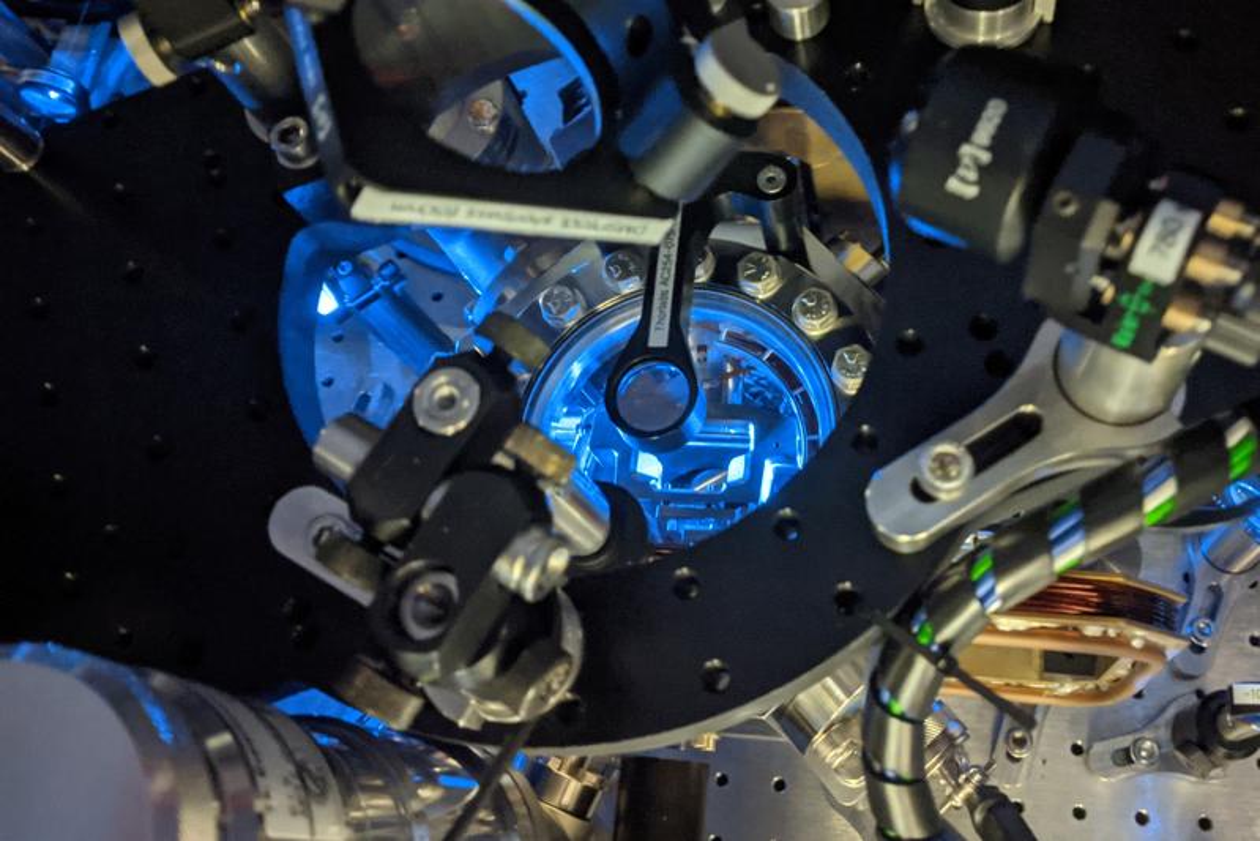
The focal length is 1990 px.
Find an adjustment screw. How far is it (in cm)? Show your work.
Location: (532, 565)
Edges: (500, 583), (566, 546)
Size in the image = sqrt((566 - 500)^2 + (583 - 546)^2) = 76 px
Actual size ≈ 1.7 cm
Distance = focal length * actual size / size in the image = 1990 * 1.7 / 76 = 44.5 cm
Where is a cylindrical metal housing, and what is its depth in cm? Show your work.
Location: (1123, 377)
Edges: (1058, 379), (1188, 374)
Size in the image = sqrt((1188 - 1058)^2 + (379 - 374)^2) = 130 px
Actual size ≈ 3.0 cm
Distance = focal length * actual size / size in the image = 1990 * 3.0 / 130 = 45.9 cm
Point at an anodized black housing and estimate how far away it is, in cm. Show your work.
Location: (986, 149)
Edges: (934, 239), (1038, 62)
Size in the image = sqrt((1038 - 934)^2 + (239 - 62)^2) = 205 px
Actual size ≈ 4.5 cm
Distance = focal length * actual size / size in the image = 1990 * 4.5 / 205 = 43.7 cm
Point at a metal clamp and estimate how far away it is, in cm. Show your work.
Location: (1005, 452)
Edges: (872, 518), (1169, 411)
Size in the image = sqrt((1169 - 872)^2 + (518 - 411)^2) = 316 px
Actual size ≈ 7.6 cm
Distance = focal length * actual size / size in the image = 1990 * 7.6 / 316 = 47.9 cm
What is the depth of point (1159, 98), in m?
0.511
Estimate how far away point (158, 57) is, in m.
0.523
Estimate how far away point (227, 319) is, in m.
0.557
